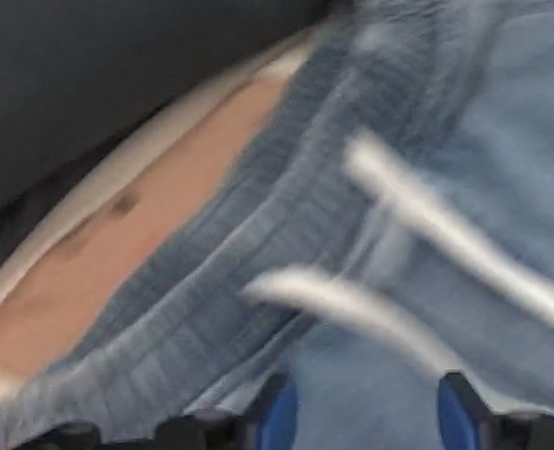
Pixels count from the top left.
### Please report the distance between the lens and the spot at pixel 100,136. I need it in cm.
29.1 centimetres or so.

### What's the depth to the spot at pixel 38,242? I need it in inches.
Looks like 11.0 inches.

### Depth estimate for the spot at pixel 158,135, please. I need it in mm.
It's roughly 298 millimetres from the lens.

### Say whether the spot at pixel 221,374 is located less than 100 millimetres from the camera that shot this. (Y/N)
N

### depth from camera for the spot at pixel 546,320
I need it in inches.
Around 8.3 inches.

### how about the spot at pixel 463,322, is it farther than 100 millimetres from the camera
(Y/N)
Y

